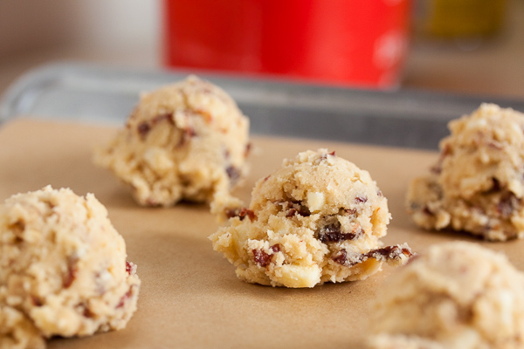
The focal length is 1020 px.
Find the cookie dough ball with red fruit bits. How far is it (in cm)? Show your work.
Location: (309, 226)
Edges: (213, 242), (388, 212)
Size in pixels = sqrt((388 - 213)^2 + (242 - 212)^2) = 178 px
True size ≈ 4.4 cm
Distance from the camera = focal length * true size / size in pixels = 1020 * 4.4 / 178 = 25.2 cm
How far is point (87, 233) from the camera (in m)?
0.230
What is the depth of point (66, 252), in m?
0.226
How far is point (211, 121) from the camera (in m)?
0.301
